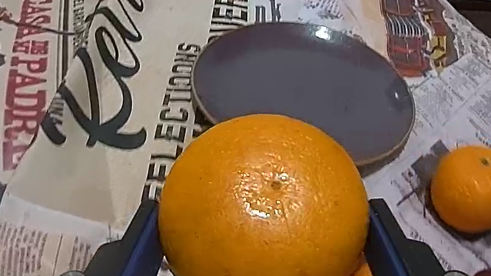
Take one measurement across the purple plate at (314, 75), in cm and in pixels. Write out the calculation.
True size ≈ 19.3 cm
Edge pixels: (200, 54), (413, 116)
Apparent size = √((413 - 200)² + (116 - 54)²) = 222 px
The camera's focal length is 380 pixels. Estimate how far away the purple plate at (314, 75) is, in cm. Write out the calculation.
Depth = focal length · true size / apparent size = 380 · 19.3 / 222 = 33.0 cm
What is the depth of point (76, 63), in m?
0.289
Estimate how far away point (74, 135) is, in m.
0.256
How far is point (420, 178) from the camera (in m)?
0.274
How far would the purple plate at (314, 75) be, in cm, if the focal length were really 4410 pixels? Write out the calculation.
Depth = focal length · true size / apparent size = 4410 · 19.3 / 222 = 383.4 cm
